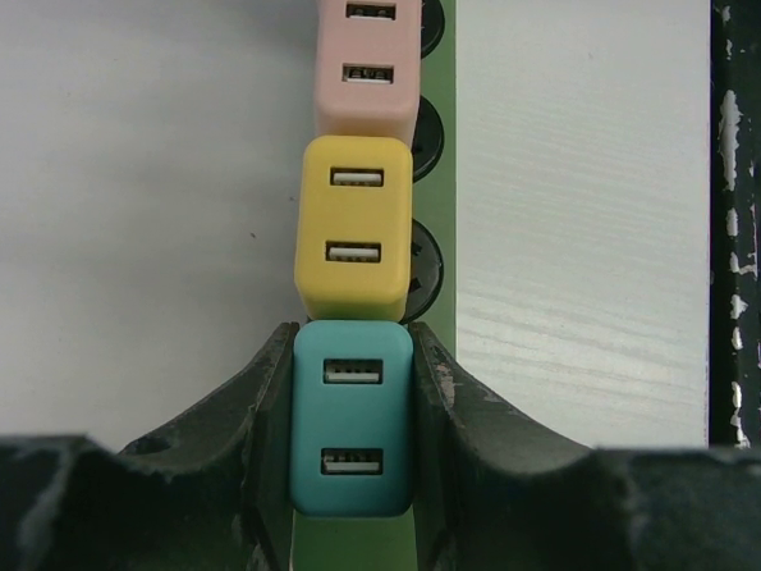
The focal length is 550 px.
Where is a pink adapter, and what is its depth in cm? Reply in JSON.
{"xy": [371, 7], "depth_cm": 14.1}
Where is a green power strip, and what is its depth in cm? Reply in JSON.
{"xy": [337, 544], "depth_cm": 14.6}
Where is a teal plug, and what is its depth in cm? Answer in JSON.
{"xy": [352, 455], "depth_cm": 11.1}
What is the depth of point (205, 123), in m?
0.22
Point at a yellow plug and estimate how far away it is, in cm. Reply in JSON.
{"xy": [352, 260], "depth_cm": 12.5}
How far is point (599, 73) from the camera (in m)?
0.23
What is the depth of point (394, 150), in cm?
13.0
